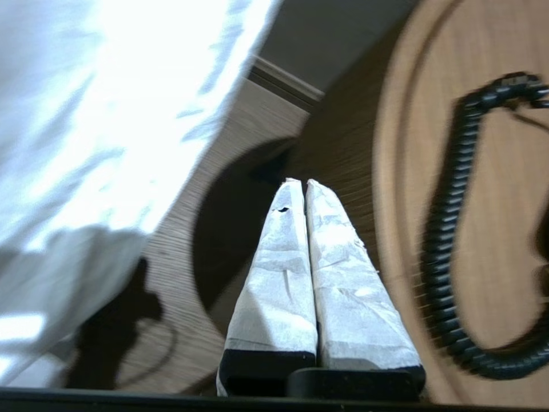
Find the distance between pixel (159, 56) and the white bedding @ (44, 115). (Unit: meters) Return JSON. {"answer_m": 0.056}
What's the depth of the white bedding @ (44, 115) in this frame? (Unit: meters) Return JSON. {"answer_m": 0.137}
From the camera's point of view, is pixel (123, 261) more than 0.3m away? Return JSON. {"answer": false}
